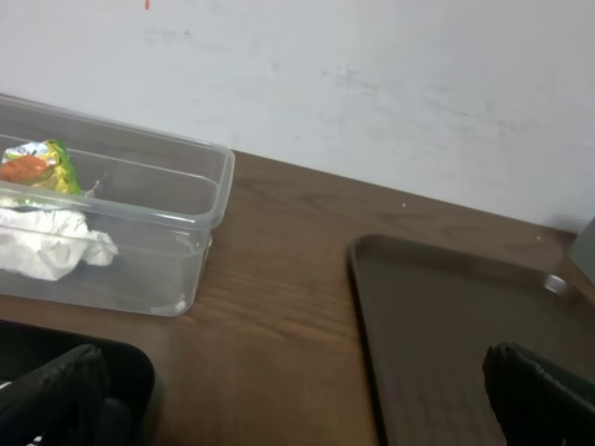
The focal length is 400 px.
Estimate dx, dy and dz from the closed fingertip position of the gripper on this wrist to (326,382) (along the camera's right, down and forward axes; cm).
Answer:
(2.2, 8.3, 20.0)

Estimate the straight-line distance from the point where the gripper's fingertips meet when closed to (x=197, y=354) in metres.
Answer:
0.212

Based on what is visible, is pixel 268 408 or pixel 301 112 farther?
pixel 301 112

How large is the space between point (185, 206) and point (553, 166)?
56.1cm

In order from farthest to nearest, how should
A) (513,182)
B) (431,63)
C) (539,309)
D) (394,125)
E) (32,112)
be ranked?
1. (513,182)
2. (394,125)
3. (431,63)
4. (539,309)
5. (32,112)

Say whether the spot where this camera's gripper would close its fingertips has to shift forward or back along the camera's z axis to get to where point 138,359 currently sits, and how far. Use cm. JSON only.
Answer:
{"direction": "forward", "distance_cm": 13.2}

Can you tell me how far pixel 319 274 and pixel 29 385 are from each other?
1.116 ft

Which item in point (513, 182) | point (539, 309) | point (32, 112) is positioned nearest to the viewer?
point (32, 112)

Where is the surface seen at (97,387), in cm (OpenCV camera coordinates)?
(-4.6, 3.8, 9.1)

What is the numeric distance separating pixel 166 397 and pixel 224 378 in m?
0.040

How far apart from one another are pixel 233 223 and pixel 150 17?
0.291 metres

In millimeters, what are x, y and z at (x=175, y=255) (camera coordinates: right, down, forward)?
(-82, 22, 269)

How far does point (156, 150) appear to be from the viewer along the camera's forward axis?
1.165ft

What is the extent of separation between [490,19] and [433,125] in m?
0.148

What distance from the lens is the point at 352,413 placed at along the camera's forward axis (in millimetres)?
279

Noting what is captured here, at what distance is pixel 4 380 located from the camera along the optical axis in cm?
23.3

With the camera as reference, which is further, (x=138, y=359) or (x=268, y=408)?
(x=268, y=408)

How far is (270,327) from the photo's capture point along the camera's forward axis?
1.073ft

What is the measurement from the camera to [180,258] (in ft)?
0.891

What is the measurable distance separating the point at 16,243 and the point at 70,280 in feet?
0.136

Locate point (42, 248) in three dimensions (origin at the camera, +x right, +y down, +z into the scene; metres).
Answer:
(-0.164, 0.016, 0.258)

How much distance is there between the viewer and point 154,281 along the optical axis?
0.929ft

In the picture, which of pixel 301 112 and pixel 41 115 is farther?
pixel 301 112

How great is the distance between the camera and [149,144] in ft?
1.157

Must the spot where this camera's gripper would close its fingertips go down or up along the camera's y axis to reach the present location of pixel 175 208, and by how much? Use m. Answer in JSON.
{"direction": "up", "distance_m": 0.047}

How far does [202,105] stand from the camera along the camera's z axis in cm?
56.4

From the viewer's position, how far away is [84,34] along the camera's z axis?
0.511 meters
